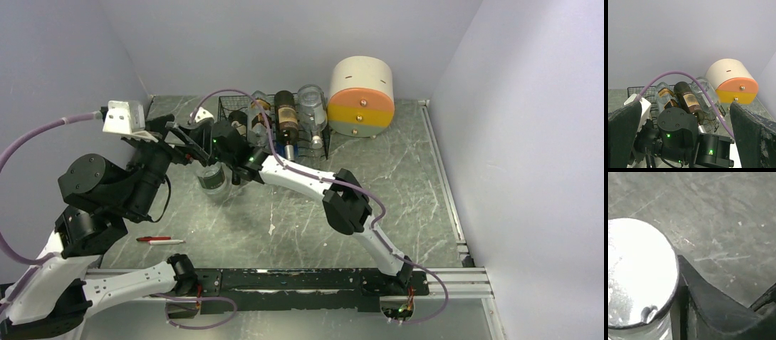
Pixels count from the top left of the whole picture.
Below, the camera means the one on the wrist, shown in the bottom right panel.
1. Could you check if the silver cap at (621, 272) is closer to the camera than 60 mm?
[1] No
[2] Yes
1
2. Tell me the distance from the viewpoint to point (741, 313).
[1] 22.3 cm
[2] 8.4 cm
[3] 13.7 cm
2
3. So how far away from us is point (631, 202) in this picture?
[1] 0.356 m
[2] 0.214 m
1
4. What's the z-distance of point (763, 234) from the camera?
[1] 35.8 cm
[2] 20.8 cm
1
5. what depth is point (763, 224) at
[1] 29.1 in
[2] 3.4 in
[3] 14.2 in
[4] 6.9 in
3
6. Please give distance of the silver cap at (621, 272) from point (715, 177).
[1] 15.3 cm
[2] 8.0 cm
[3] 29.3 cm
3
